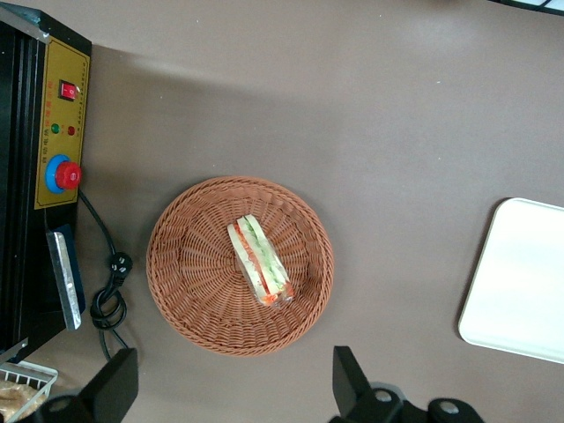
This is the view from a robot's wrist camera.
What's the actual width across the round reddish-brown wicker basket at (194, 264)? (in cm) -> 29.2 cm
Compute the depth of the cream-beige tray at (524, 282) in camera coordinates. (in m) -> 0.582 m
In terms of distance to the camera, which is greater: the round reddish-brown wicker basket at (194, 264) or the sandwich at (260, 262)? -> the round reddish-brown wicker basket
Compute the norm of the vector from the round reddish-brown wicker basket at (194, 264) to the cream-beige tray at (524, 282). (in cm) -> 56.5 cm
